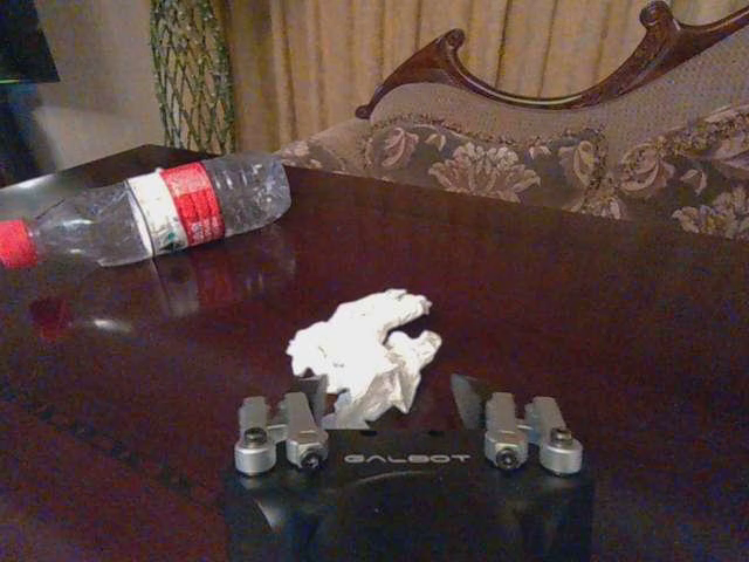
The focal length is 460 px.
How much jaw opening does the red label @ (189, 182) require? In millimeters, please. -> around 29 mm
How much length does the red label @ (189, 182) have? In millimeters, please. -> around 60 mm
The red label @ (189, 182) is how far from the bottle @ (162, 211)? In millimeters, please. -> around 30 mm
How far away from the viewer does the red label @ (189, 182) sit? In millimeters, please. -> around 339 mm
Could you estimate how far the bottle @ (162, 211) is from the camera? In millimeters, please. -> around 331 mm
